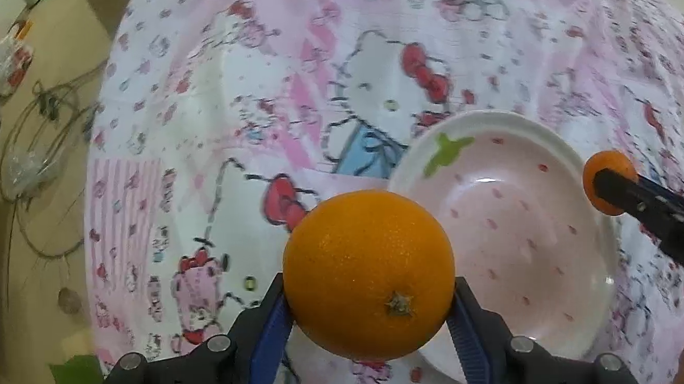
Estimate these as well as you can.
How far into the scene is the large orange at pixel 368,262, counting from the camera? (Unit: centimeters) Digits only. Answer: 8.9
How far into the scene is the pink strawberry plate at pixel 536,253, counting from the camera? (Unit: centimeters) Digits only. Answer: 21.9
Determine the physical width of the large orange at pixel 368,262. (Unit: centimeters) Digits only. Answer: 5.5
